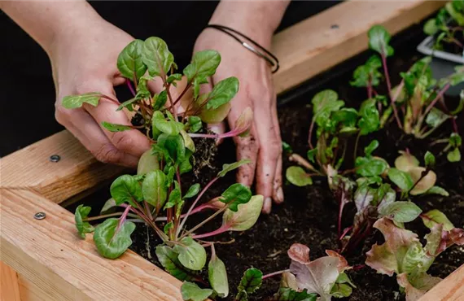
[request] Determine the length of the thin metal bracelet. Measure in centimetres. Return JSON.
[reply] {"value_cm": 6.3}
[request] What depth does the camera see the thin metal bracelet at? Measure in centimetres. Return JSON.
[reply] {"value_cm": 86.8}
